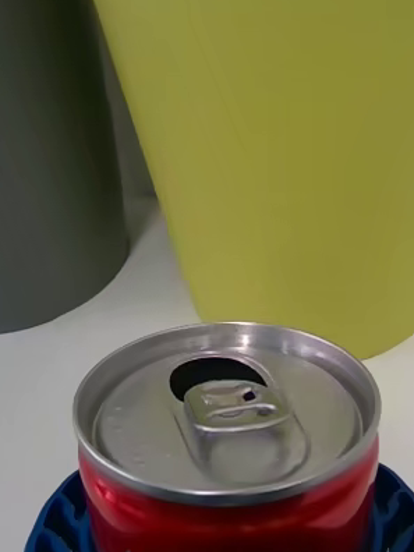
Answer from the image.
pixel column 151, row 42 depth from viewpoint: 0.204 metres
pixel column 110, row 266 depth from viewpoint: 0.379 metres
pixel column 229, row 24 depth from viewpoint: 0.182 metres
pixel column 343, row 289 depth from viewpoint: 0.260 metres
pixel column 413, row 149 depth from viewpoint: 0.215 metres
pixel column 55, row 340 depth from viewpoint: 0.340 metres
